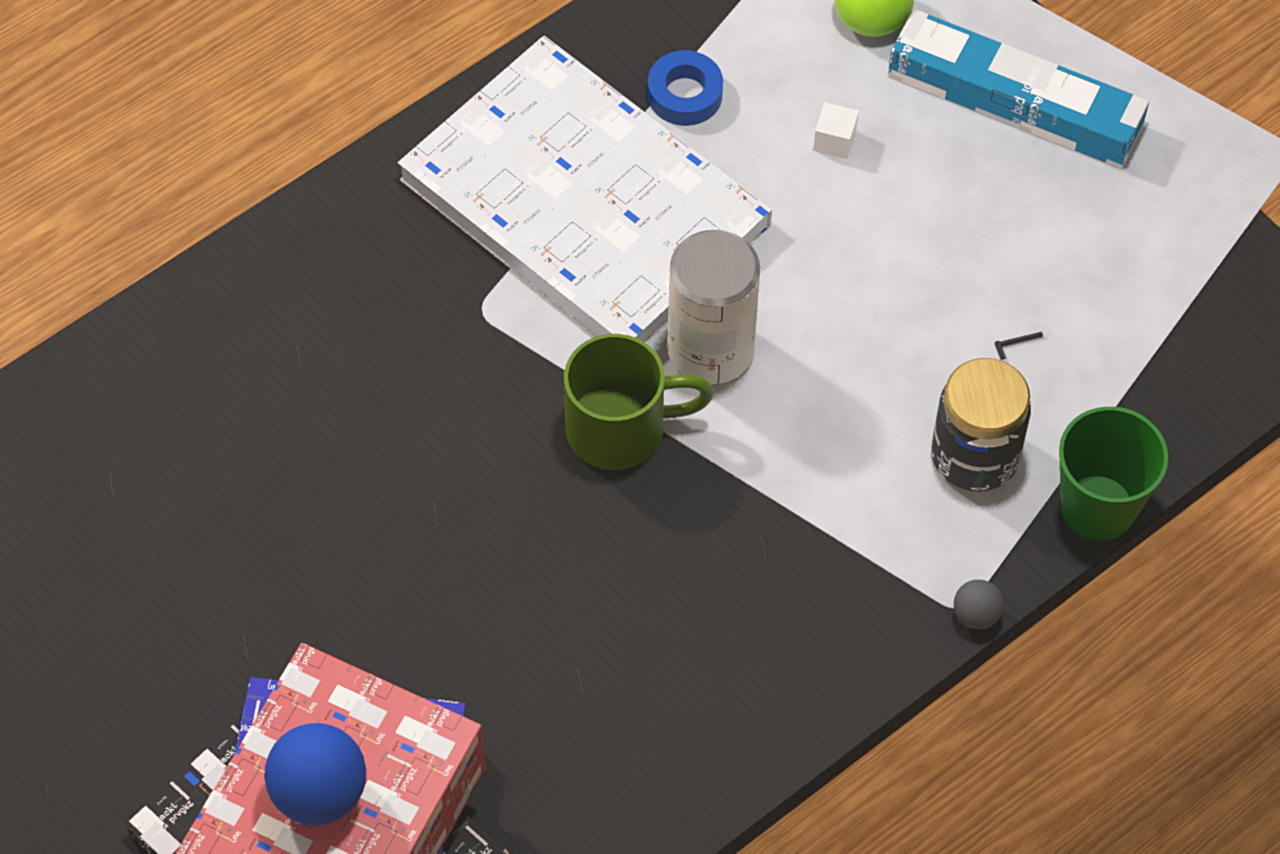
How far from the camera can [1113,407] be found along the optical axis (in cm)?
226.4

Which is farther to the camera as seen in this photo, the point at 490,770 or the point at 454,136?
the point at 454,136

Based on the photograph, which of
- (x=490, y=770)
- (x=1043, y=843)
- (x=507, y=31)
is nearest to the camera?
(x=490, y=770)

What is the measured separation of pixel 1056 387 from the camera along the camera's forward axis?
2.37m

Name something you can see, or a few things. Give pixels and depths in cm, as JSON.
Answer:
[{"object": "book", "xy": [577, 190], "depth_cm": 242.1}]

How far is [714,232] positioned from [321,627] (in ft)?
1.33

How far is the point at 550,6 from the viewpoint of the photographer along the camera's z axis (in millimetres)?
3603

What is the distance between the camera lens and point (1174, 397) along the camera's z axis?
2365 millimetres

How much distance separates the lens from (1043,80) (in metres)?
2.46

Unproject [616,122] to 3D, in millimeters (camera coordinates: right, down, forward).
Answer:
(-18, -238, 2452)

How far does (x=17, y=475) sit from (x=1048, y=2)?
1670mm

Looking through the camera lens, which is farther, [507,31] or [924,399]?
[507,31]

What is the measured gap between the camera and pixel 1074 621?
3227mm

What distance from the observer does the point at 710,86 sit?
2.48 meters

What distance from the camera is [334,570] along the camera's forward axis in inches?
90.19

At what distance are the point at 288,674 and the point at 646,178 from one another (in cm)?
53.1

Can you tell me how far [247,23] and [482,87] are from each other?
3.781 feet

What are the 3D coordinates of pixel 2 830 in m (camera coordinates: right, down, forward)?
(-0.446, 0.282, 2.192)
